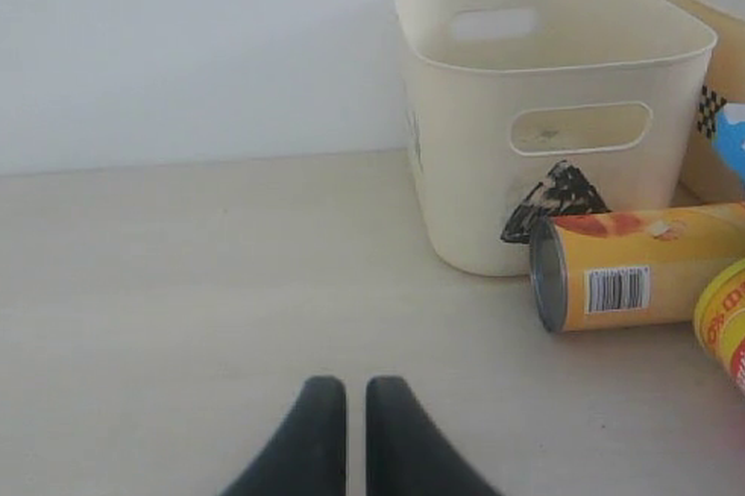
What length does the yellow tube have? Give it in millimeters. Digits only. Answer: 113
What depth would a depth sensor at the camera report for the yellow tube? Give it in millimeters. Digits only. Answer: 403
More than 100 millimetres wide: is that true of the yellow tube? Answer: No
